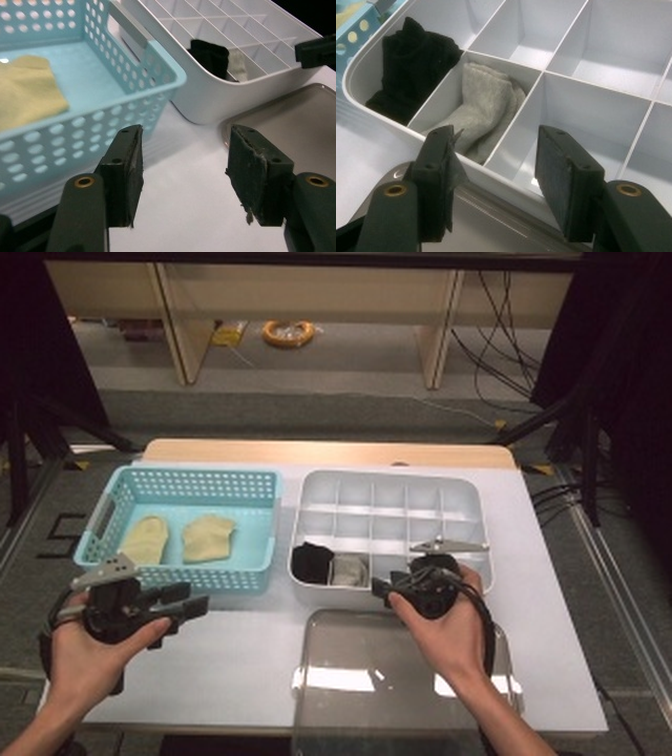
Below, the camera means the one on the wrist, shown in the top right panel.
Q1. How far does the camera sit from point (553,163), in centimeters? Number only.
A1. 8.5

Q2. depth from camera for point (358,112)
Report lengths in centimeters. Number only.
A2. 25.5

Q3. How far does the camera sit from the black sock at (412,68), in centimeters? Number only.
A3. 16.6

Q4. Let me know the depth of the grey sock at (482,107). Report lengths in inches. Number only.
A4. 6.7

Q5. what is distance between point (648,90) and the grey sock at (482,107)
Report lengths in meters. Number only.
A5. 0.129

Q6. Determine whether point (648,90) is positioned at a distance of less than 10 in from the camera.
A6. Yep

